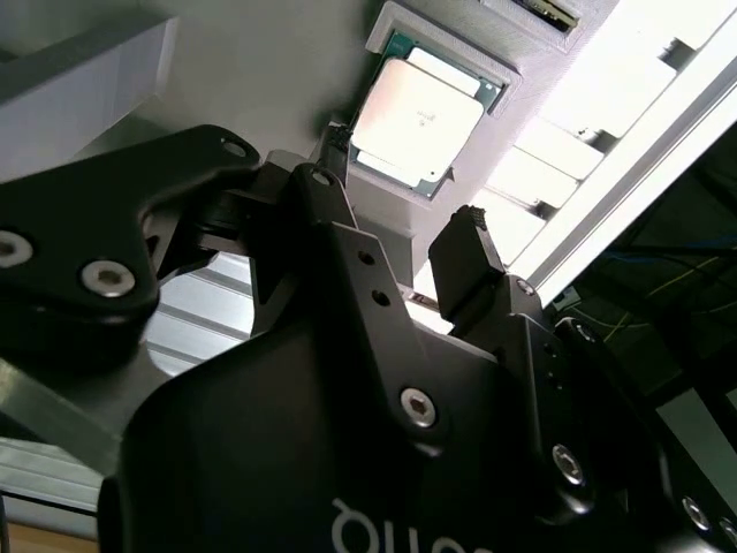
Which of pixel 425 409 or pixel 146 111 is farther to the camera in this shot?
pixel 146 111

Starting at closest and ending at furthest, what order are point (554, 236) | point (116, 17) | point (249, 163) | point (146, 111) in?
point (249, 163)
point (116, 17)
point (146, 111)
point (554, 236)

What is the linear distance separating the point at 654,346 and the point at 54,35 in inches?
64.80

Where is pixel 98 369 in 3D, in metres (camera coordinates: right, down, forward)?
(-0.039, 0.014, 0.065)

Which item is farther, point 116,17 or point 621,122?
point 621,122

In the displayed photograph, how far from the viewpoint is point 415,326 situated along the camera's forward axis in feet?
0.295

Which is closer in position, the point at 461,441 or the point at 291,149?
the point at 461,441

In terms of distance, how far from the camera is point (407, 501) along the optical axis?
6.3 cm

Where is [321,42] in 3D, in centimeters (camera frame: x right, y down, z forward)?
(-1.7, -8.9, 17.4)

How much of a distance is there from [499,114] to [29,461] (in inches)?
19.18

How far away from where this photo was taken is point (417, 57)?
0.534 ft

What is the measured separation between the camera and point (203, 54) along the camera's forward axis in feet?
0.584

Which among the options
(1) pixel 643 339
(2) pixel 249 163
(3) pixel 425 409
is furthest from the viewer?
(1) pixel 643 339

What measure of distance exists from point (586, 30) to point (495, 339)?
0.127m

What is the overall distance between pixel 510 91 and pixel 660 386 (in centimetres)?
174.1

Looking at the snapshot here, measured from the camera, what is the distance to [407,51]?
0.533 feet

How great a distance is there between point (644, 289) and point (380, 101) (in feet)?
4.453

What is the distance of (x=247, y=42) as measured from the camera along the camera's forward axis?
0.572ft

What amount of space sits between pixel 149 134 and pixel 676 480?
0.715ft

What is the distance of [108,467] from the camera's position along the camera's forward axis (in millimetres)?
61

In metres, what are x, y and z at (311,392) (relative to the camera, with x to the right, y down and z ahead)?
(-0.009, 0.018, 0.072)

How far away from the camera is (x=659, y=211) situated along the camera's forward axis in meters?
1.106

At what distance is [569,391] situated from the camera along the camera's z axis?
9.4cm
